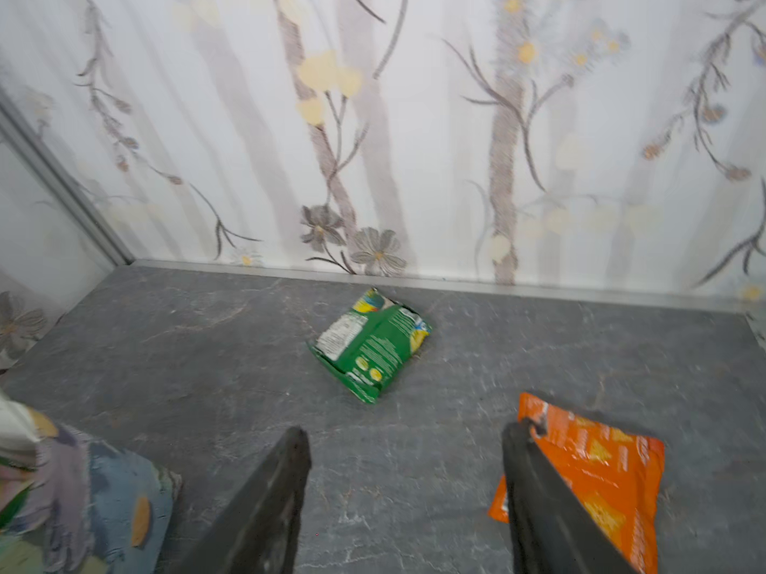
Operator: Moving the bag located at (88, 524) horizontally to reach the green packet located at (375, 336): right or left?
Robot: right
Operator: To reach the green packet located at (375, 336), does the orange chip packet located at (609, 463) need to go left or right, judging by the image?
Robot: left
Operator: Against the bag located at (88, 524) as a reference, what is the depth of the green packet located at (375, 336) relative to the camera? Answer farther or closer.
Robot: farther
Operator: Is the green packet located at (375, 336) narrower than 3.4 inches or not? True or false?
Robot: False.
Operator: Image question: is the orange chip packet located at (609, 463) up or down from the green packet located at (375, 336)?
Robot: down
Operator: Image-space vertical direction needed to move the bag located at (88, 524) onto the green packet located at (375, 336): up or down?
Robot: up
